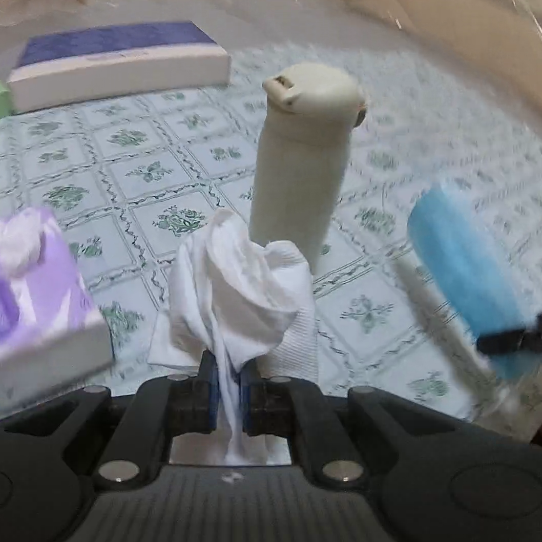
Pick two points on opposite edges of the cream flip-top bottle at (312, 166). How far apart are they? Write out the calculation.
Physical span ~ 6.4 cm
Endpoints: (257, 149), (344, 177)
Span in the image = sqrt((344 - 257)**2 + (177 - 149)**2) = 91 px
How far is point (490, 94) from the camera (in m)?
0.880
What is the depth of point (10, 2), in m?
1.245
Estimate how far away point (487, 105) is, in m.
0.790
